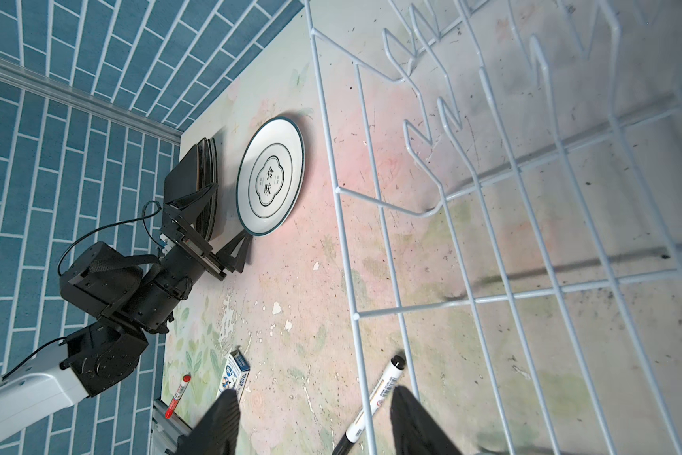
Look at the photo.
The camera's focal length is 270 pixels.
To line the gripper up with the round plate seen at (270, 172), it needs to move 2.4 inches left.
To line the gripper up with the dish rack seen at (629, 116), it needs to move 8.3 inches right.
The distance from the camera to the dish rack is 6.9 inches.
